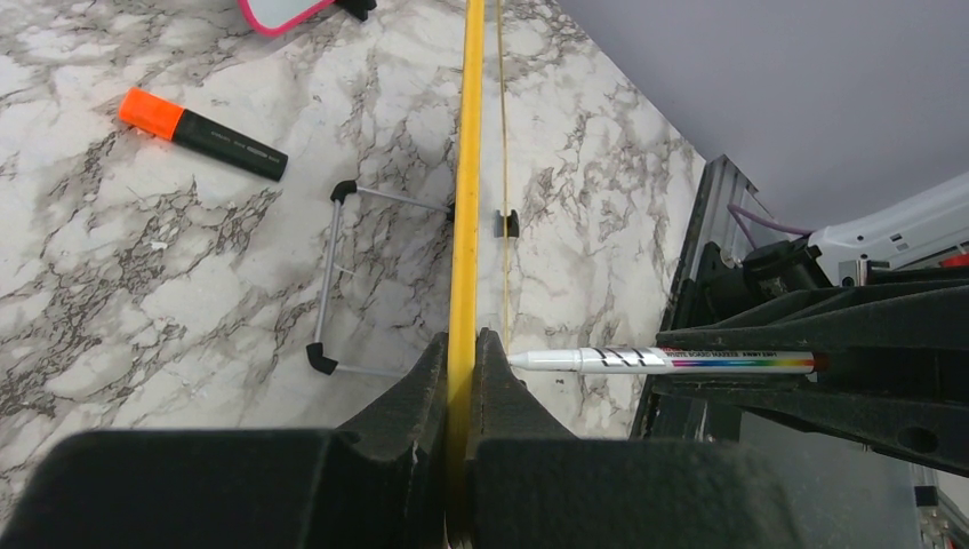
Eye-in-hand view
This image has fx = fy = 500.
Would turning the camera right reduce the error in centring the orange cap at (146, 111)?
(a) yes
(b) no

(b)

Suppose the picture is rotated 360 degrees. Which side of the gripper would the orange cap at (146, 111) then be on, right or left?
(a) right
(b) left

(b)

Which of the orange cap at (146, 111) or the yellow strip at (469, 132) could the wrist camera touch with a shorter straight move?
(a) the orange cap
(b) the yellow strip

(b)

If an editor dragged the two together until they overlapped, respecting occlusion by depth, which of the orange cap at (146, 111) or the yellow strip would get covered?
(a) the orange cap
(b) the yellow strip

(a)

